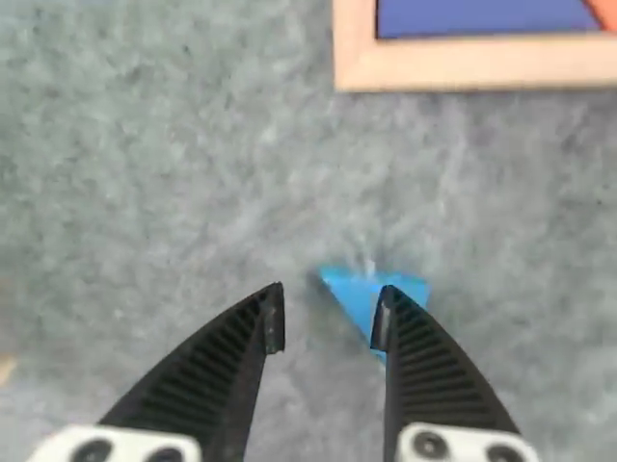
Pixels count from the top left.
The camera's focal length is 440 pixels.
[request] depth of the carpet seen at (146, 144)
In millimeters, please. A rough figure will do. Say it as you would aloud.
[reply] one hundred twenty-three millimetres
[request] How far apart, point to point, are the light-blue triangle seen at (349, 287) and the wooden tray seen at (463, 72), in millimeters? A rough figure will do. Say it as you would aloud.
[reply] sixty-seven millimetres
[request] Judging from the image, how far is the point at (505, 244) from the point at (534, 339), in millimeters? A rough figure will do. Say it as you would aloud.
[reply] forty-one millimetres
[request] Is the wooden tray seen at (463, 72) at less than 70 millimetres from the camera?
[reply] no
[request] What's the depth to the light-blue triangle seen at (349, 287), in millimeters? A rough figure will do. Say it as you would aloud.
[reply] one hundred thirty-five millimetres
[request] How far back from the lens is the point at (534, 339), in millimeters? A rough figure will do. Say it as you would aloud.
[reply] one hundred fifty-one millimetres
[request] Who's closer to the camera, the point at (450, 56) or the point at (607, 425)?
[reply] the point at (450, 56)
